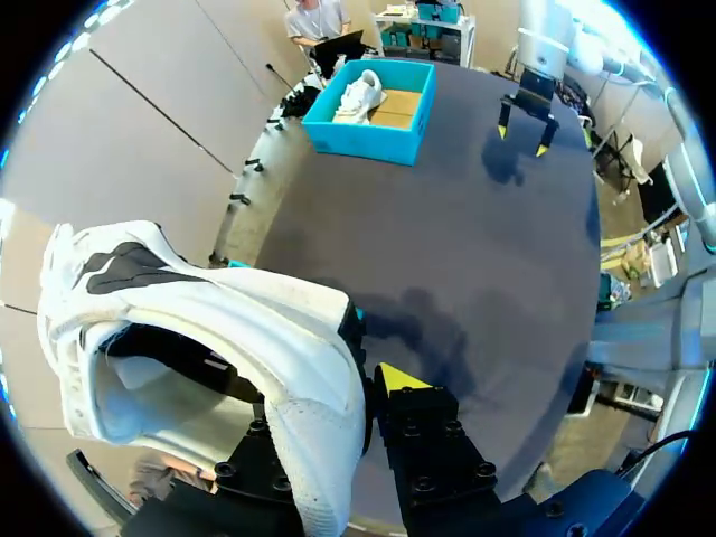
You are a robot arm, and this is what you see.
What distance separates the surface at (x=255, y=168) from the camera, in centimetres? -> 168.5 centimetres
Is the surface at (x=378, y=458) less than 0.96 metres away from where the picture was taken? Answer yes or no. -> yes
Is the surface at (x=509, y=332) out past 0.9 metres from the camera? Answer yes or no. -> no
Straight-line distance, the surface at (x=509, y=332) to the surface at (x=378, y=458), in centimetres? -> 44.1 centimetres
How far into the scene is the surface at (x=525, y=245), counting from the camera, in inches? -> 19.1 inches
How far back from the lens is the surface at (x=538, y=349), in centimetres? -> 42.8 centimetres
